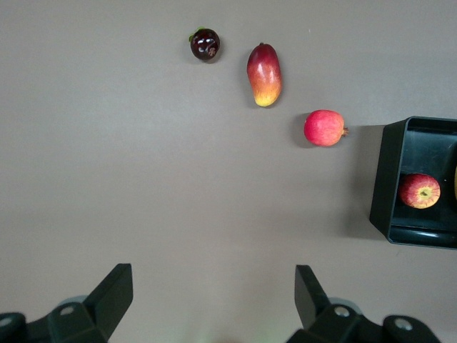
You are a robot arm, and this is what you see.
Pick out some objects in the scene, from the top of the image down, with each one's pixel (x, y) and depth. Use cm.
red apple: [263, 69]; 54.5 cm
red apple: [322, 127]; 54.0 cm
black plastic bin: [428, 145]; 59.9 cm
red apple: [416, 190]; 54.7 cm

